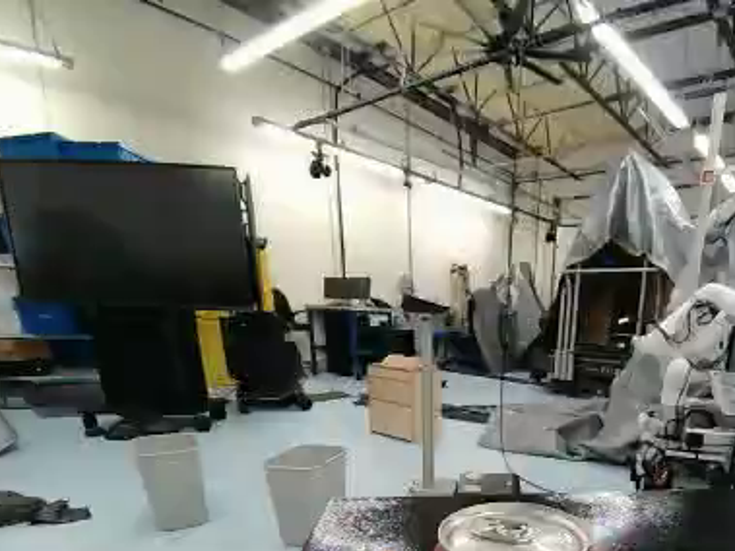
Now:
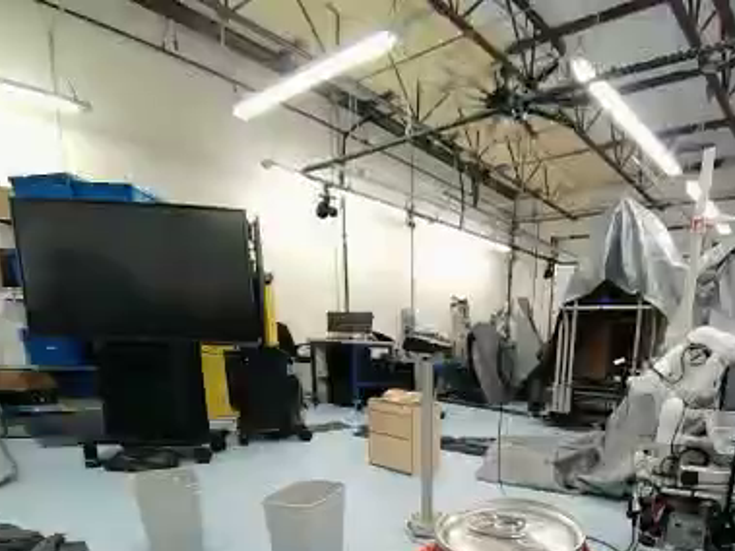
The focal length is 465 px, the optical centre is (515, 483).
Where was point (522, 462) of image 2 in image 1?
[524, 430]
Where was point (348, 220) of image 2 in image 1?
[342, 180]
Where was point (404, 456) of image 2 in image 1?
[405, 424]
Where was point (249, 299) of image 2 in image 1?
[243, 264]
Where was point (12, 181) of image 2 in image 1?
out of view
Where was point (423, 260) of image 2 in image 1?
[421, 223]
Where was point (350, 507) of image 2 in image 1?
[351, 472]
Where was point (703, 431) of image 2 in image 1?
[708, 394]
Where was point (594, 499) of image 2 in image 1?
[597, 465]
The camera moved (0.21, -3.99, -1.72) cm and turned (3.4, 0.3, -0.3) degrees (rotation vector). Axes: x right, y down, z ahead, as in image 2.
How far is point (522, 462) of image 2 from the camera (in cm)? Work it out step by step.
Match in image 1: (524, 430)
Lens distortion: small
Corrected for the turn = (524, 430) rotated by (-3.4, -0.3, 0.3) degrees = (522, 458)
Disparity in y = 458 − 462 = -4 px, too small to triangulate
Depth ≈ 391.5 cm
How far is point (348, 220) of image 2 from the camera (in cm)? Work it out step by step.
Match in image 1: (342, 180)
Lens distortion: small
Corrected for the turn = (342, 180) rotated by (-3.4, -0.3, 0.3) degrees = (347, 217)
Disparity in y = 217 − 220 = -3 px, too small to triangulate
Depth ≈ 658.7 cm
